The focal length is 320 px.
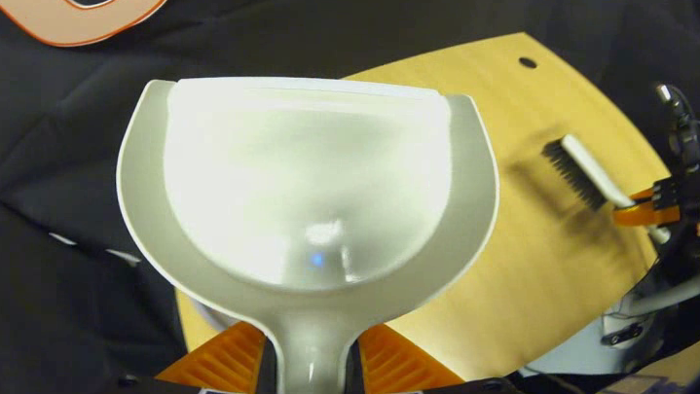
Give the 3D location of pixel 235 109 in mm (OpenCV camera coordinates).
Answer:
(-63, -56, 158)

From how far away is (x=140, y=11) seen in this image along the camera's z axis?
0.857 feet

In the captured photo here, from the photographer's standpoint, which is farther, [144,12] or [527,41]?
[527,41]

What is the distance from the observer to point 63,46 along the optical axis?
0.741ft

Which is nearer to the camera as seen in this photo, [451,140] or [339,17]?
[451,140]

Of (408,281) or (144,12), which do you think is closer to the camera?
(408,281)

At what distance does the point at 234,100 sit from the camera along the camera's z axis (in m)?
0.16

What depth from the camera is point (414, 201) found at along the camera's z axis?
17.1cm

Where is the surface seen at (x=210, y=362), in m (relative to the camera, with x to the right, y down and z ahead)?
(-0.046, 0.067, 0.087)

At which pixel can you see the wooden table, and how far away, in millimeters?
(531, 289), 394 millimeters

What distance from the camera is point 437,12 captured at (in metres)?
0.50

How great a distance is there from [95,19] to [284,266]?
41.5 cm

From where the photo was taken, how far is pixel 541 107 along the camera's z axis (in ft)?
1.73

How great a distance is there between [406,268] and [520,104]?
0.55 m

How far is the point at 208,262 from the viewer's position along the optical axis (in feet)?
0.47

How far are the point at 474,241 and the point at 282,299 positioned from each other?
0.316 feet

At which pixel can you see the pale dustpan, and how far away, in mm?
(306, 182), 166 mm

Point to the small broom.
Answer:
(578, 173)

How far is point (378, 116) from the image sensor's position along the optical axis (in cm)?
17.0

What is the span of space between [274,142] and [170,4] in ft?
1.10
